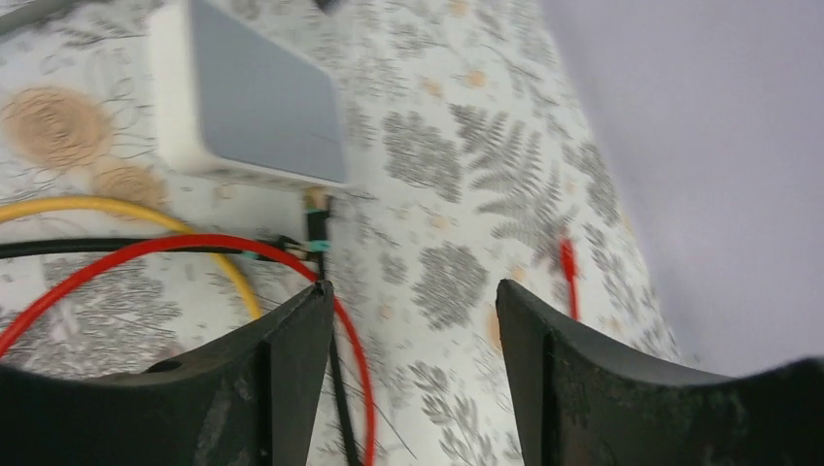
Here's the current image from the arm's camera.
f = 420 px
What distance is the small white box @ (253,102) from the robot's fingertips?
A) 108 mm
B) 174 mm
A
